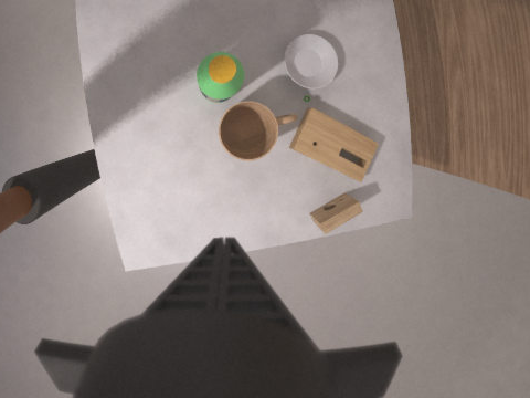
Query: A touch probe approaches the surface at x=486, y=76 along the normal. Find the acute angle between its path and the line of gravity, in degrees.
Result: 90
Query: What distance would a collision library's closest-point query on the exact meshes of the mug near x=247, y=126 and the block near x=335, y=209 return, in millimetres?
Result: 149
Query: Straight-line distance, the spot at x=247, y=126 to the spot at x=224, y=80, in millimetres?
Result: 185
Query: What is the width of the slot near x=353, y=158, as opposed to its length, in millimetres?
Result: 14
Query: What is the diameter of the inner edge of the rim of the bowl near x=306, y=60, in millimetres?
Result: 88
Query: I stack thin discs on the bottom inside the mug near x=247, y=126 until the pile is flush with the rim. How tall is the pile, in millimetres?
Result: 81
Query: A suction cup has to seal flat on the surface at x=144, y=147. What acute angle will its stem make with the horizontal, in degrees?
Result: 90
